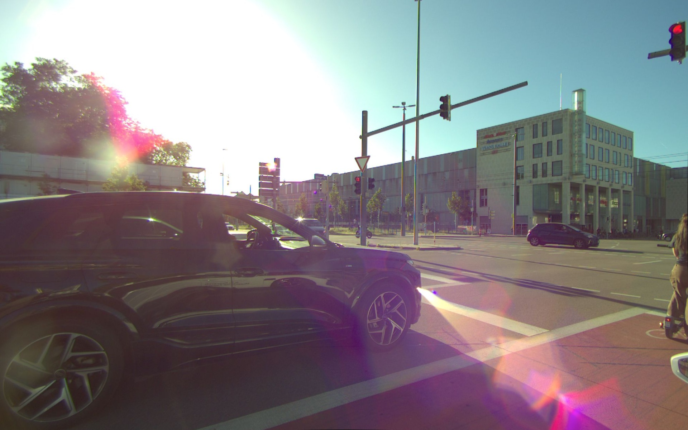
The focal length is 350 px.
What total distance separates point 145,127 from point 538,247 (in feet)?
216

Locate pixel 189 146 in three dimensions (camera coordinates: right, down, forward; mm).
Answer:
(-29670, -12982, 66452)

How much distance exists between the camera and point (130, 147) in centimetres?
4980

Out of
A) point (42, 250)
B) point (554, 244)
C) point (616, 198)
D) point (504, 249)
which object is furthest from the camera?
point (616, 198)

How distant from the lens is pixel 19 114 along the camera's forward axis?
1915 inches

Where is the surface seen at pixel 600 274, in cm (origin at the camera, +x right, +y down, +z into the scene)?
(697, 149, 969)

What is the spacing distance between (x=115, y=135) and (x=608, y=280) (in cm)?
6412

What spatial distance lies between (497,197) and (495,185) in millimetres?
2390

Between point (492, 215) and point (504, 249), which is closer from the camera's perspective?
point (504, 249)

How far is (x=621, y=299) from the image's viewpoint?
661 centimetres

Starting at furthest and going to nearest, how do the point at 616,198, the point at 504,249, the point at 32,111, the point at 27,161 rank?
the point at 616,198
the point at 32,111
the point at 27,161
the point at 504,249

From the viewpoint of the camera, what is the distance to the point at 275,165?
109ft

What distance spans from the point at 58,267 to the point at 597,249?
2221 cm

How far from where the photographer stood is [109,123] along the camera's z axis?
4798 centimetres

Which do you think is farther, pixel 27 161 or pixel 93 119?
pixel 93 119

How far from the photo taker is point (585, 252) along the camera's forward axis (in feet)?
53.9

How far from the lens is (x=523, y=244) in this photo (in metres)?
21.0

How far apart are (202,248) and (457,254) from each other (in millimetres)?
12329

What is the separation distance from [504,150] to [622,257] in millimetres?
59611

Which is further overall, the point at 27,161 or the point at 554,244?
the point at 27,161

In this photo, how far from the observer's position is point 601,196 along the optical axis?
221ft

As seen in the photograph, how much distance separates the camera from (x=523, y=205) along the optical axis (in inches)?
2584

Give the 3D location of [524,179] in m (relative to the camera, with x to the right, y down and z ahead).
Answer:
(33.06, -6.87, 65.61)
